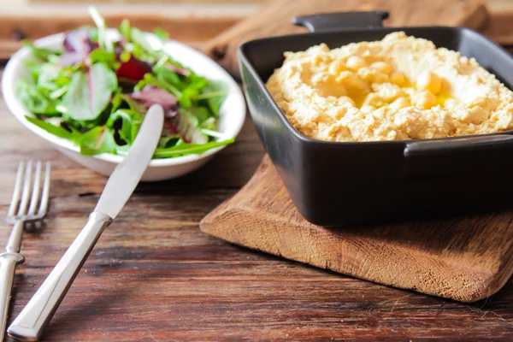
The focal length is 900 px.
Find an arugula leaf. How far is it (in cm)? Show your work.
Location: (189, 149)
Opposite edges: (153, 155), (234, 140)
Span in pixels = sqrt((234 - 153)^2 + (155 - 140)^2) = 82 px
True span ≈ 5.6 cm
Depth = focal length * true span / span in pixels = 900 * 5.6 / 82 = 61.5 cm
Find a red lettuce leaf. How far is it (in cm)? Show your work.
Location: (172, 114)
Opposite edges: (143, 88), (204, 143)
Span in pixels = sqrt((204 - 143)^2 + (143 - 88)^2) = 82 px
True span ≈ 6.0 cm
Depth = focal length * true span / span in pixels = 900 * 6.0 / 82 = 65.9 cm
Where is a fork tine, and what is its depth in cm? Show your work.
Location: (26, 190)
Opposite edges: (21, 215), (30, 161)
Span in pixels = sqrt((30 - 21)^2 + (215 - 161)^2) = 55 px
True span ≈ 3.7 cm
Depth = focal length * true span / span in pixels = 900 * 3.7 / 55 = 60.5 cm
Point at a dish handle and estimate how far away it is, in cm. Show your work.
Location: (341, 20)
Opposite edges: (292, 23), (387, 17)
Span in pixels = sqrt((387 - 292)^2 + (23 - 17)^2) = 95 px
True span ≈ 7.0 cm
Depth = focal length * true span / span in pixels = 900 * 7.0 / 95 = 66.3 cm
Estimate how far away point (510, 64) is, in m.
0.593
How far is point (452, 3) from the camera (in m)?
0.814
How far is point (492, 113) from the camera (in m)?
0.553
